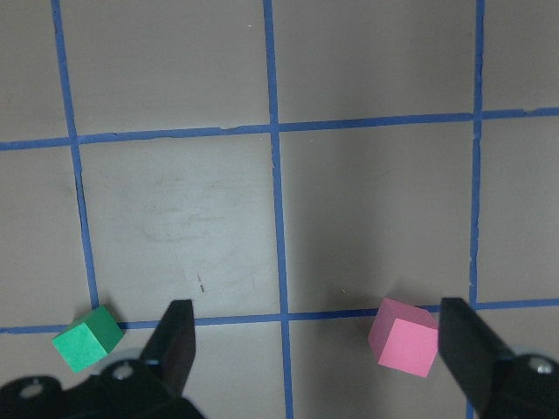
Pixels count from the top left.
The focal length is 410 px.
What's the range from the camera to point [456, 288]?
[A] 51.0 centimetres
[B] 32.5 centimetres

[A]

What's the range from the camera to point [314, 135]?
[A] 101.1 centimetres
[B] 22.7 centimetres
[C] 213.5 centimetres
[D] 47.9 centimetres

[D]

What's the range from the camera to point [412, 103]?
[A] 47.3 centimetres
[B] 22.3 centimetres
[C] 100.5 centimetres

[A]

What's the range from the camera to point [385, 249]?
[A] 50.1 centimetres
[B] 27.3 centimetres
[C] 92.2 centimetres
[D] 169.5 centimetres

[A]

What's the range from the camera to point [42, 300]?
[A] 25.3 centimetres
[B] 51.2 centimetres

[B]

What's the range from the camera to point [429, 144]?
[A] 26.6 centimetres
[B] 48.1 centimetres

[B]

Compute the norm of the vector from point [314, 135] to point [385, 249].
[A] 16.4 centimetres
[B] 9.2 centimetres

[A]

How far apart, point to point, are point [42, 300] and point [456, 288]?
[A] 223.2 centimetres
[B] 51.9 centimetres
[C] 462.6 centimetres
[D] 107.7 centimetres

[B]

